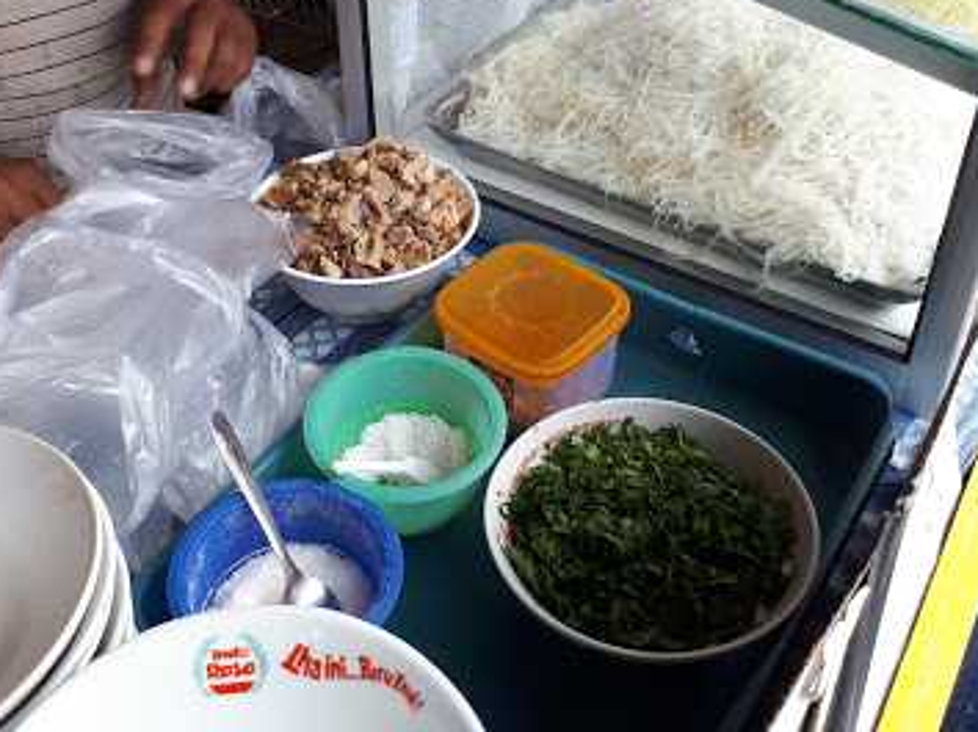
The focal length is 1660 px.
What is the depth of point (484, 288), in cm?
110.7
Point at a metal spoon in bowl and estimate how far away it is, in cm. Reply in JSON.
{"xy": [266, 520], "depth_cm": 93.0}
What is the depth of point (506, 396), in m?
1.06
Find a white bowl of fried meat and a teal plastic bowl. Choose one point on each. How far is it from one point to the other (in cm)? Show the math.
White bowl of fried meat: pixel (371, 227), depth ≈ 113.9 cm
Teal plastic bowl: pixel (407, 393), depth ≈ 107.2 cm
Offset across the image ≈ 10.9 cm
Depth offset = 113.9 − 107.2 = 6.7 cm
Total distance = √(offset across the image² + depth offset²) = √(10.9² + 6.7²) = 12.8 cm
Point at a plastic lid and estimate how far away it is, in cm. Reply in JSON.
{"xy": [531, 313], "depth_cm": 110.1}
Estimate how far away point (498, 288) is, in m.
1.11
